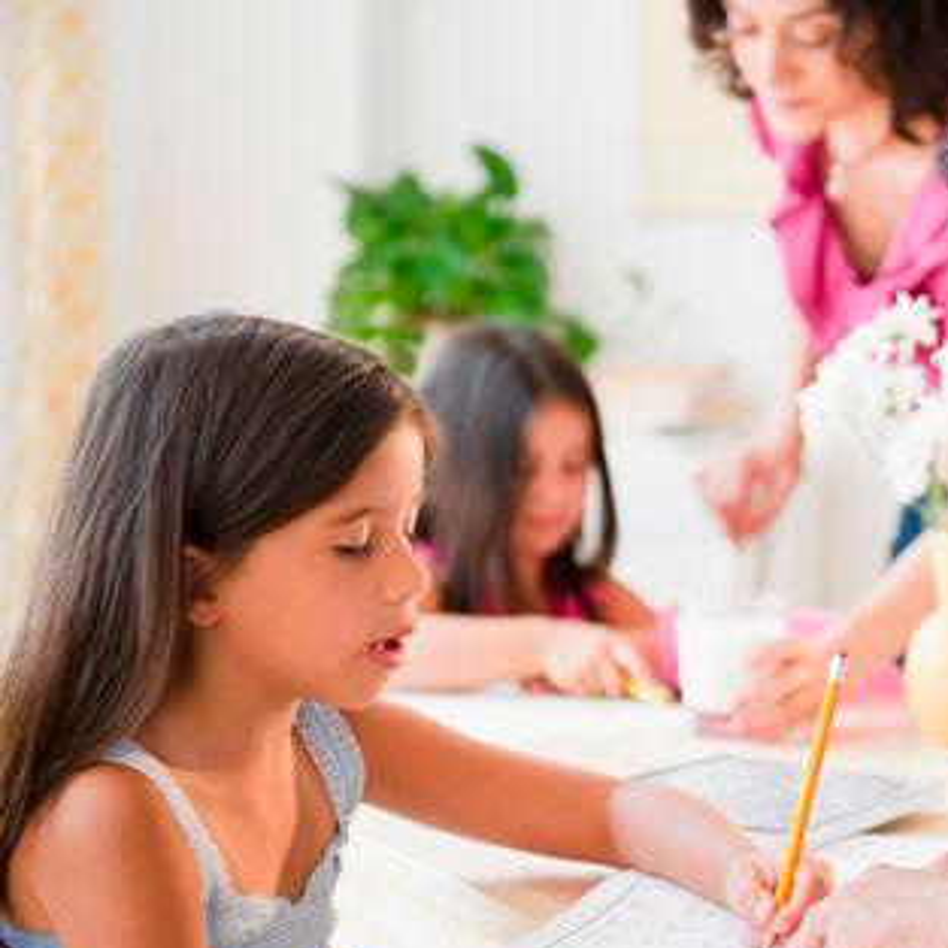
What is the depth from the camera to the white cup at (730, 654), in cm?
275.2
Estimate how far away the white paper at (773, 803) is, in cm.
250.3
